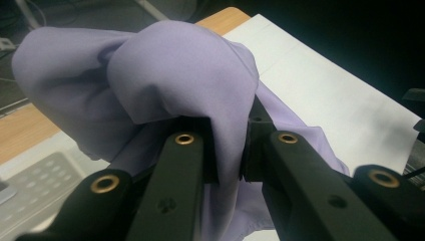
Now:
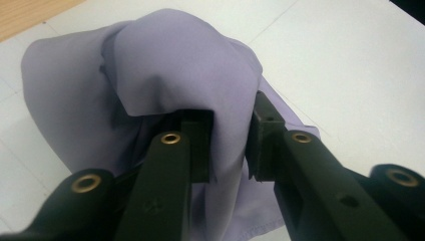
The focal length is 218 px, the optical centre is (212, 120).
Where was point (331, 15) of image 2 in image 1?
[294, 71]
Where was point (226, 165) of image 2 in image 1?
moved
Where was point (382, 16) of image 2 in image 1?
[326, 70]
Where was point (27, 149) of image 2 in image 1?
hidden
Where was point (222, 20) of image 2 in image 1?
hidden
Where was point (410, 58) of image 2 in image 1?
[343, 93]
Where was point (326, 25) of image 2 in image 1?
[291, 76]
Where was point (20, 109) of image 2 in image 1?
hidden
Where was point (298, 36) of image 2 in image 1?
[274, 82]
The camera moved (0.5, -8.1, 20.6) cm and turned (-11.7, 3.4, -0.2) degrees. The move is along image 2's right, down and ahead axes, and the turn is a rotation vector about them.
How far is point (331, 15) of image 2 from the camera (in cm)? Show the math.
Same point in image 1: (294, 71)
Lens distortion: small
Corrected for the turn = (294, 71) rotated by (11.7, -3.4, 0.2) degrees = (285, 23)
Shift in x = 285 - 331 = -46 px
Pixels from centre = 285 - 212 = 73 px
Depth = (focal length * move right - pixels from centre * move ahead) / shift = (218 * 0.5 - 73 * 20.6) / (-46) = (109 - 1503.8) / (-46) = -1394.8 / (-46) = 30.3 cm
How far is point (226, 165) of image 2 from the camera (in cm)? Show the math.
Same point in image 1: it moved, so can't triangulate
Depth ~ 8.3 cm
